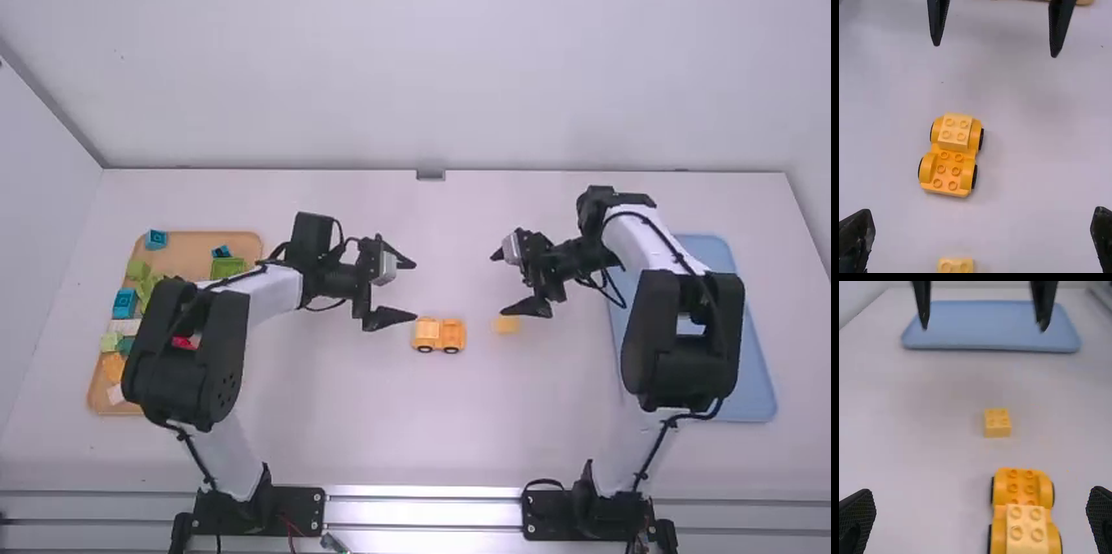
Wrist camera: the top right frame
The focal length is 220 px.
1. Would the tool's pointing direction hit within 24 millimeters of the paler studded block @ (954, 132)? Return a boolean.
false
2. After a 70 millimeters push forward along its pointing axis, is the end effector still shy of the paler studded block @ (954, 132)? Return a boolean.
true
